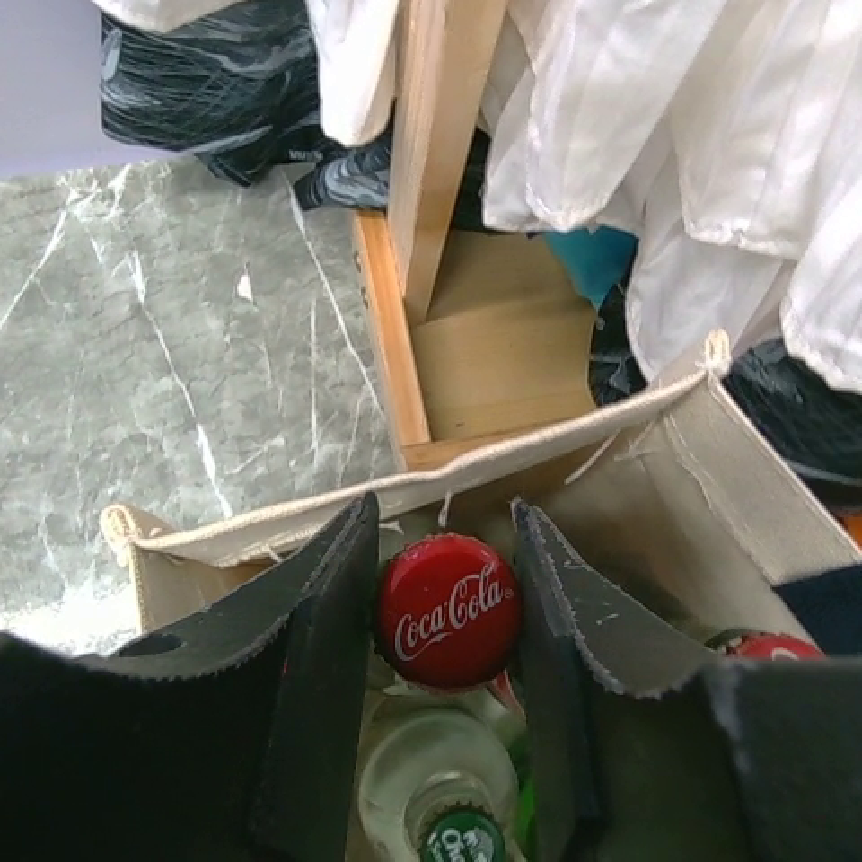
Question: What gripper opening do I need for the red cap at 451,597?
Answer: 2.5 cm.

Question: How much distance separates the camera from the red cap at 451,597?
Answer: 12.0 cm.

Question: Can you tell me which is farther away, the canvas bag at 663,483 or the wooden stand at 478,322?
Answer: The wooden stand.

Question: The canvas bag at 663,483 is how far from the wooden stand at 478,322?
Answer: 24.6 cm.

